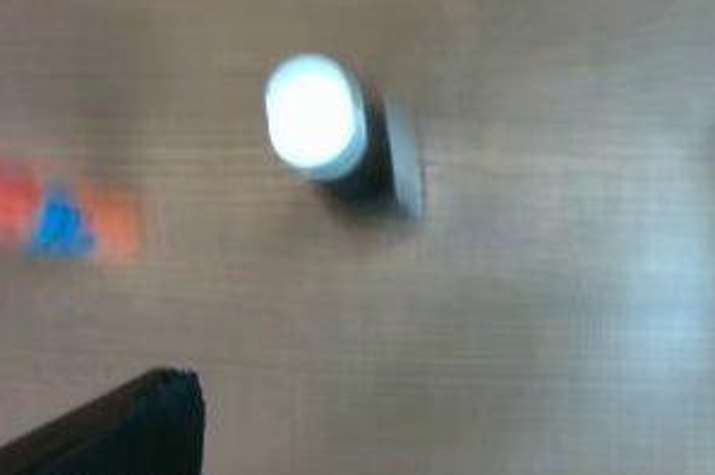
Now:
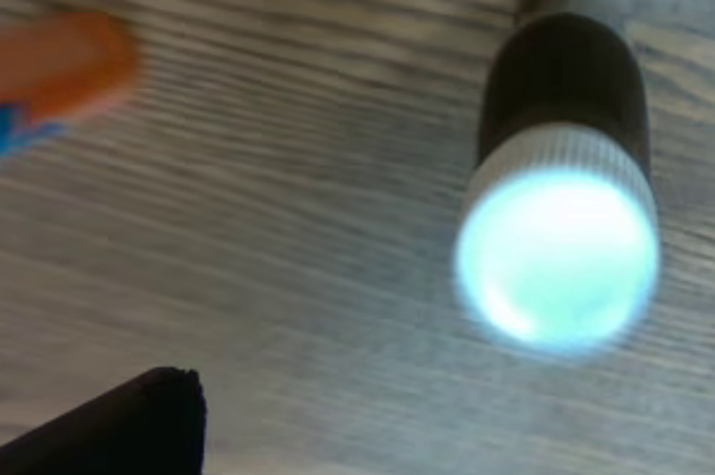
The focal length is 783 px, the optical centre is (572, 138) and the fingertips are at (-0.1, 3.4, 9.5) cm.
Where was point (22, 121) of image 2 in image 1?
[83, 220]
